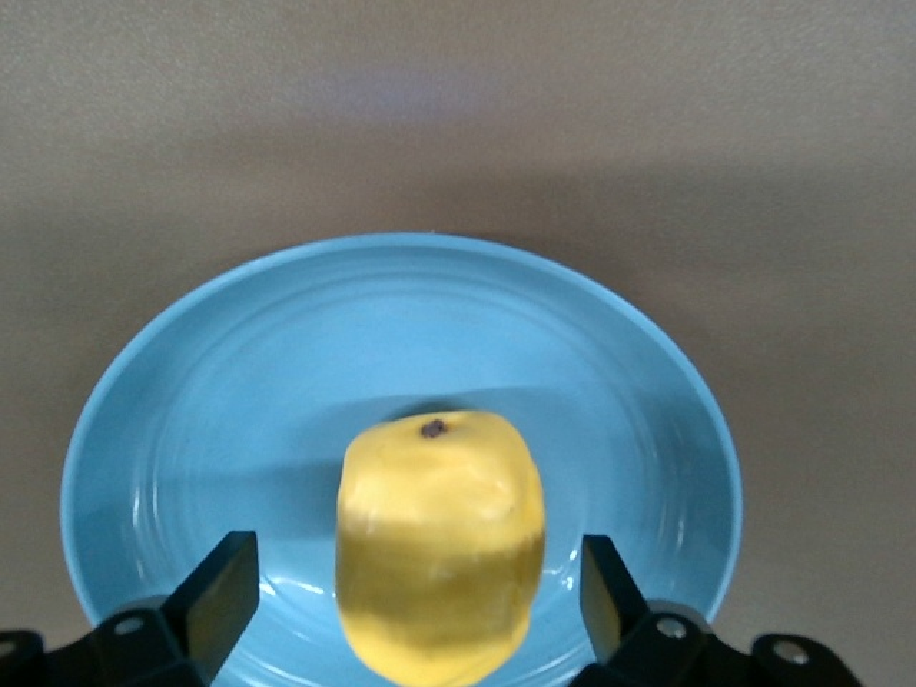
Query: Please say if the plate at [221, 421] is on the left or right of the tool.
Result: Easy: left.
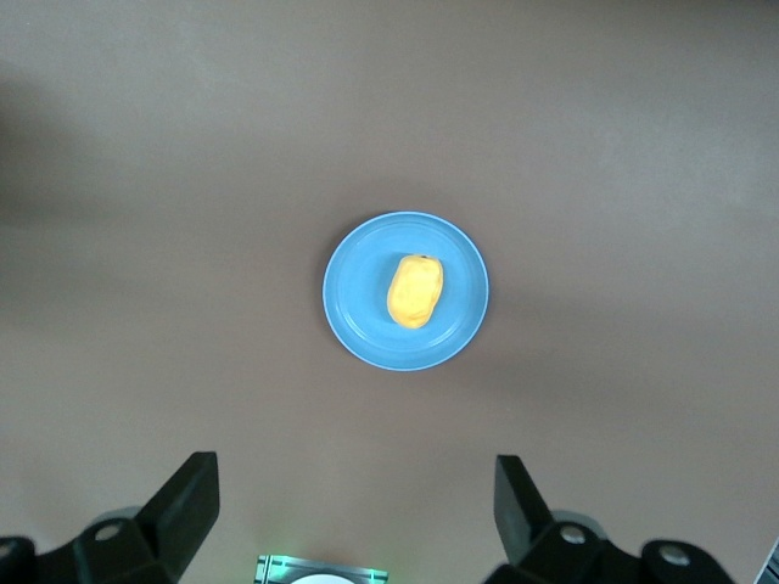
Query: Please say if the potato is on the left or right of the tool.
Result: Easy: right.
